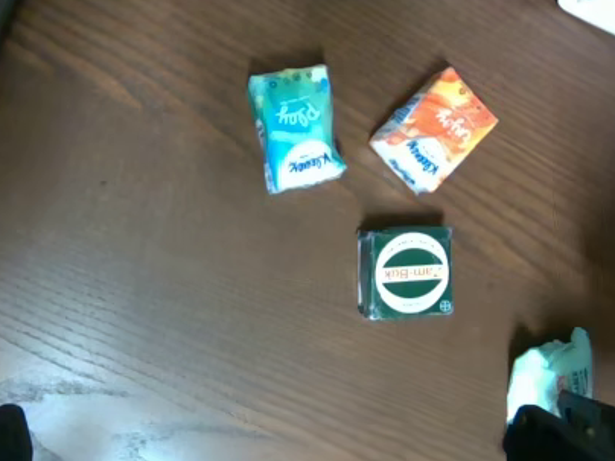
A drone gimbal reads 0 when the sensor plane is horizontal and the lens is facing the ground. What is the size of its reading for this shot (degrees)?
~15°
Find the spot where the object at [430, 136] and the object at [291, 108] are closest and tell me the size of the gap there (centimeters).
~3.0 cm
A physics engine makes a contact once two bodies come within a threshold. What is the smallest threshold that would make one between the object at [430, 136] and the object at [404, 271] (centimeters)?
~2.5 cm
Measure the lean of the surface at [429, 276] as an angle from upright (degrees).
~88°
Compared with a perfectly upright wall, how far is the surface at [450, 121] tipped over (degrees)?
~79°
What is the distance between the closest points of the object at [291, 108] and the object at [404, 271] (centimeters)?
~4.3 cm
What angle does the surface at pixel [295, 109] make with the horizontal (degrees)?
~6°
